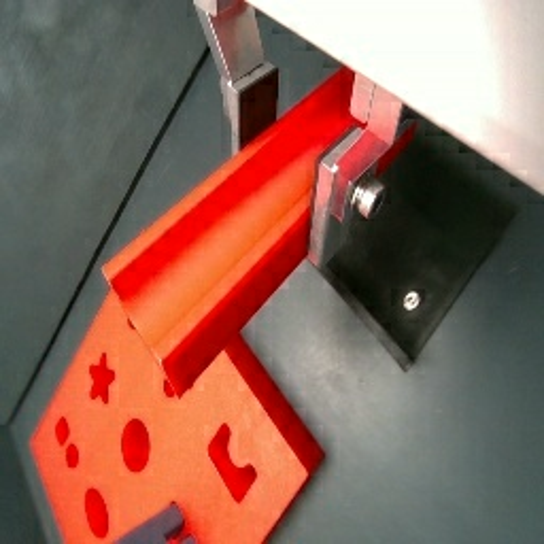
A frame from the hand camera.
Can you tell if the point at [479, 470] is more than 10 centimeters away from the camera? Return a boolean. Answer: True
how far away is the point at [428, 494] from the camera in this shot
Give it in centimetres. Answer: 24.8 centimeters.
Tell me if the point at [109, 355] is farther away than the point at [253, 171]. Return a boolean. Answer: True
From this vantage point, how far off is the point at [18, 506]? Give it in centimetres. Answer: 41.3 centimeters.
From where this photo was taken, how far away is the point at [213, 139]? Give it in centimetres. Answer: 37.0 centimeters.
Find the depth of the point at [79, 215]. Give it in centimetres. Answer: 40.3 centimeters.
